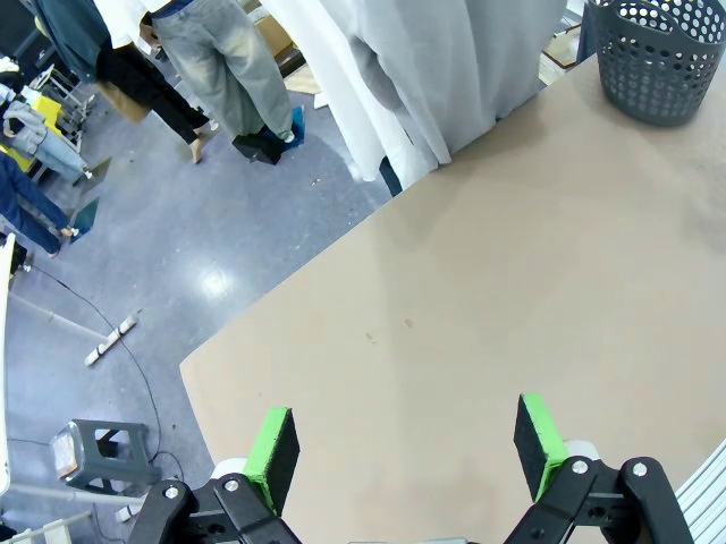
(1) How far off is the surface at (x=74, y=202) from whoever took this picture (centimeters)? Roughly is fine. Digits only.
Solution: 291
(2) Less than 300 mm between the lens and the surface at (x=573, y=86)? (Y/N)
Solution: N
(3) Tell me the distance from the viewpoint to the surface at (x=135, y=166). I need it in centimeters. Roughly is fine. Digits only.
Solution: 267
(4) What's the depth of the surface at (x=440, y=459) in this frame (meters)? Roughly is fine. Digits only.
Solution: 0.47
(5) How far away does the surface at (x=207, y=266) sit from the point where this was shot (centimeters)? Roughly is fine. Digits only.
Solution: 195
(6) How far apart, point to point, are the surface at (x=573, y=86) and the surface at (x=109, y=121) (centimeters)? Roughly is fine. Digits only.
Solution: 410
